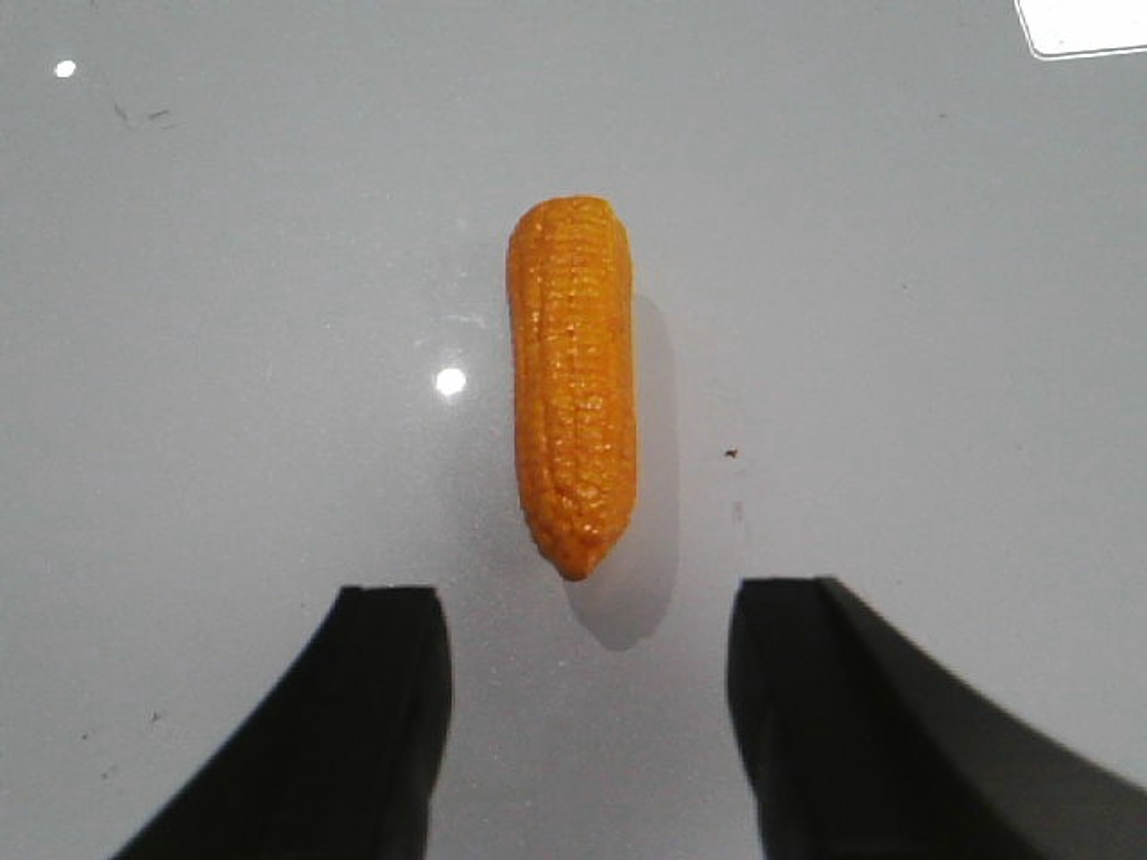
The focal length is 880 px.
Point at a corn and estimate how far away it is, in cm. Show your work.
Position in the image: (567, 258)
Opposite edges: (567, 197), (577, 579)
Size in pixels = sqrt((577 - 567)^2 + (579 - 197)^2) = 382 px
Real size: about 13.1 cm
Depth = focal length * real size / size in pixels = 880 * 13.1 / 382 = 30.2 cm
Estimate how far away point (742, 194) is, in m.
0.355
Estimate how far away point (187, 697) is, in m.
0.287
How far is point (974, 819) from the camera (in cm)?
7.0
